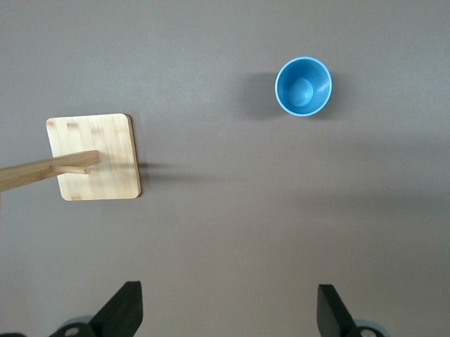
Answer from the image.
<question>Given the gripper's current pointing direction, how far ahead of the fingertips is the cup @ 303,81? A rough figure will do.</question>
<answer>0.35 m</answer>
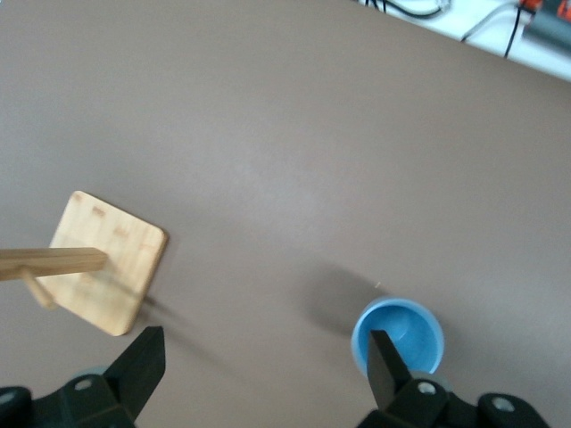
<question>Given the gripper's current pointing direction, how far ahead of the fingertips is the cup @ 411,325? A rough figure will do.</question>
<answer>0.23 m</answer>
